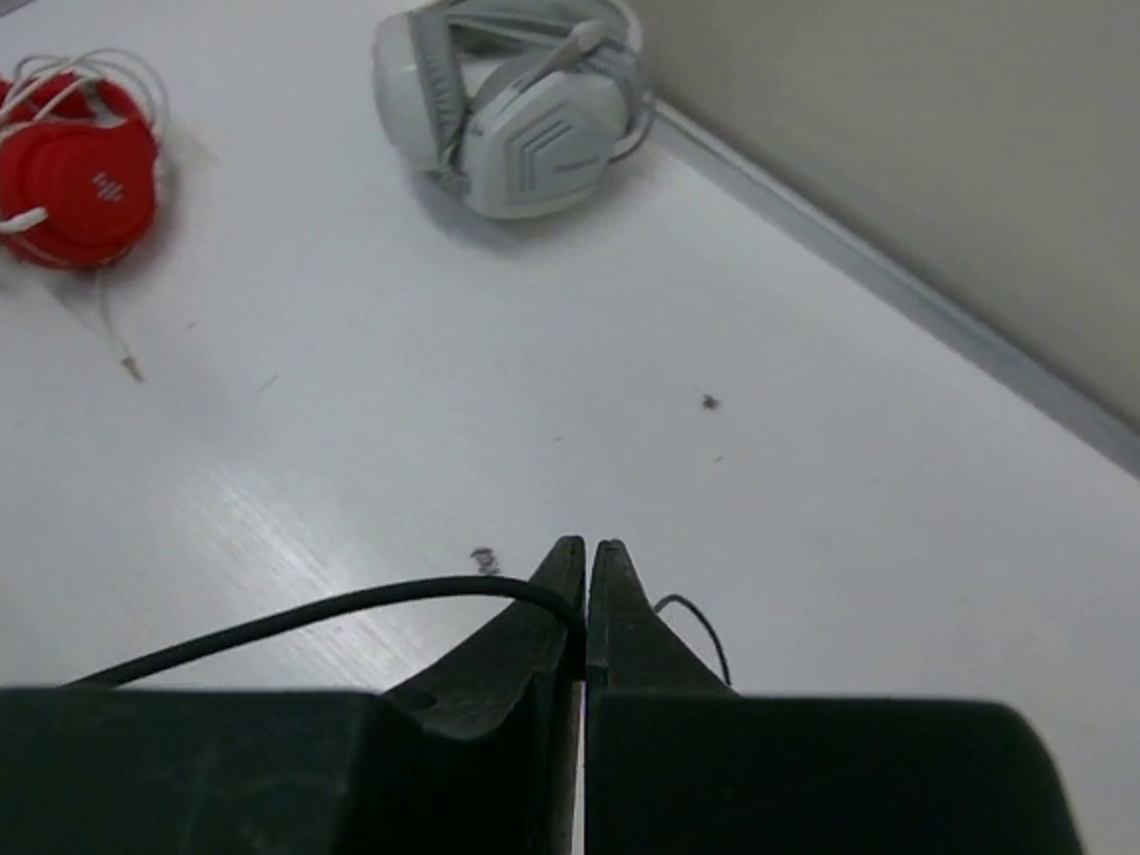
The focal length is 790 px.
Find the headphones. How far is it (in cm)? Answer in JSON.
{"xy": [521, 148], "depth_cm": 45.7}
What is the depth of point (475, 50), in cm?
48.3
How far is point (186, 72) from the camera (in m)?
0.550
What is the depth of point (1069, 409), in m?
0.510
